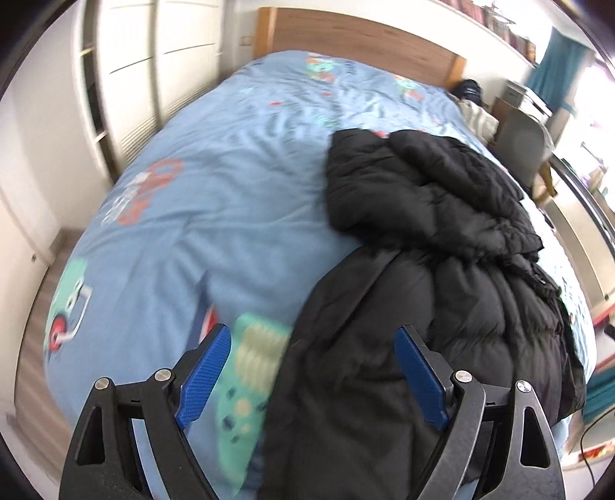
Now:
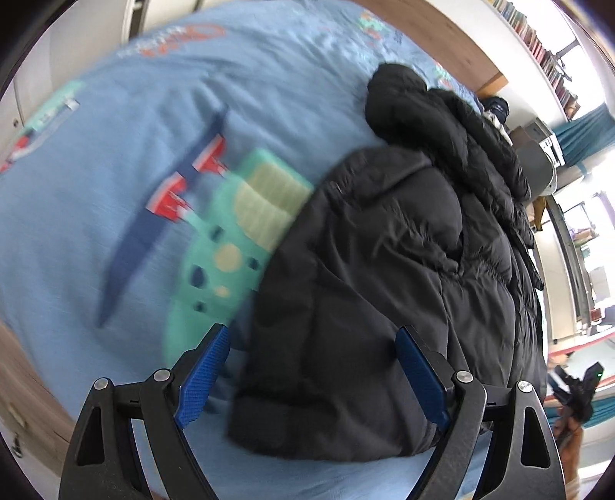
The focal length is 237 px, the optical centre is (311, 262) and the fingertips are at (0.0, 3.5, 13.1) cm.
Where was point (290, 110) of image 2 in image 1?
[255, 256]
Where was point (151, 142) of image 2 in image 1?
[163, 327]
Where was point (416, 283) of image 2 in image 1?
[375, 402]
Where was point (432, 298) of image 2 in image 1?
[393, 409]
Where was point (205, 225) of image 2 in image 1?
[222, 388]
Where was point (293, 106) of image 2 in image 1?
[257, 249]
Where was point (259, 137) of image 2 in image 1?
[238, 300]
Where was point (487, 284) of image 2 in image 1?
[465, 361]
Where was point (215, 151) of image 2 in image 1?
[210, 320]
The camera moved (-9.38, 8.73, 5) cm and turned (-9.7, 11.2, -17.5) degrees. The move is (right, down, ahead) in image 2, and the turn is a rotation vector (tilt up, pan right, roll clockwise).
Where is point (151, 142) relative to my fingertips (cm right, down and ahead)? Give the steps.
In image 1: (163, 327)
Lens distortion: too large to triangulate
Depth ~ 16.1 cm
Right of the camera ~ -14.8 cm
Down from the camera ~ -11.1 cm
Offset = (right, down, depth) - fingertips = (-14.8, -11.1, 16.1) - (0.0, 3.5, 13.1) = (-14.8, -14.6, 3.0) cm
If I closed now, would that point be between the fingertips? no
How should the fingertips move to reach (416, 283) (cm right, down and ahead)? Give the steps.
In image 1: (375, 402)
Lens distortion: large, but it has little effect on this depth
Corrected for the turn = (375, 402) rotated by (9.7, -11.2, 17.5) degrees = (290, 356)
Disparity in x = 290 - 416 = -126 px
Pixels from centre = 290 - 311 = -21 px
Depth = (focal length * move right - pixels from centre * move ahead) / disparity = (237 * (-9.38) - (-21) * 5) / (-126) = (-2223.06 - (-105)) / (-126) = -2118.06 / (-126) = 16.8 cm
Right of the camera ~ 8.0 cm
Down from the camera ~ 1.6 cm
Offset = (right, down, depth) - fingertips = (8.0, 1.6, 16.8) - (0.0, 3.5, 13.1) = (8.0, -1.9, 3.7) cm
If I closed now, would that point be between the fingertips? no
